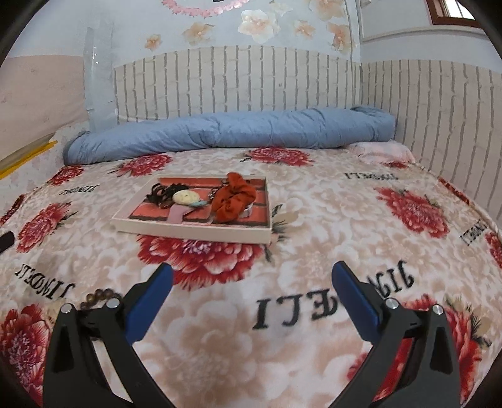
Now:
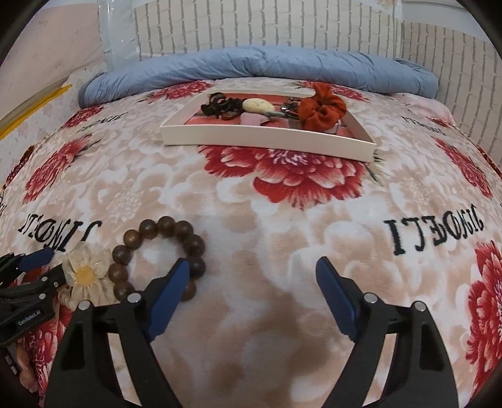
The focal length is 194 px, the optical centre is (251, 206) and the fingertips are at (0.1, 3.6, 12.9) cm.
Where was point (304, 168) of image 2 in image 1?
[205, 256]
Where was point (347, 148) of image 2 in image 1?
[244, 236]
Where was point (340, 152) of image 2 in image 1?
[240, 239]
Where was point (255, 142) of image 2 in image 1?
[174, 235]
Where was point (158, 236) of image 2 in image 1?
[105, 299]
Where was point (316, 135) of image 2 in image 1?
[215, 229]
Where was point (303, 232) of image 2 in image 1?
[183, 307]
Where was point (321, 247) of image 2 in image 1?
[192, 319]
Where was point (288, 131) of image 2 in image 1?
[193, 228]
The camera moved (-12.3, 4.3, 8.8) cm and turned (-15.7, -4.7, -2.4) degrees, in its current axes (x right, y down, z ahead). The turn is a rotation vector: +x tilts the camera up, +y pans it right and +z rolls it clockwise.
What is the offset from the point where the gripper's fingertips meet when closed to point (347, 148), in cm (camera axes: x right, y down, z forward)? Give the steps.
In image 1: (244, 236)
Lens distortion: too large to triangulate
Depth by eye ~ 24.4 cm
Right of the camera ~ 13.7 cm
Down from the camera ~ -8.3 cm
Offset = (right, down, depth) - fingertips = (13.7, -8.3, 24.4) - (0.1, 3.6, 12.9) = (13.6, -11.9, 11.5) cm
Between the fingers? no
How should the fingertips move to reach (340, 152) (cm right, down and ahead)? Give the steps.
In image 1: (240, 239)
Lens distortion: too large to triangulate
Depth by eye ~ 25.1 cm
Right of the camera ~ 12.8 cm
Down from the camera ~ -7.7 cm
Offset = (right, down, depth) - fingertips = (12.8, -7.7, 25.1) - (0.1, 3.6, 12.9) = (12.7, -11.3, 12.2) cm
Between the fingers? no
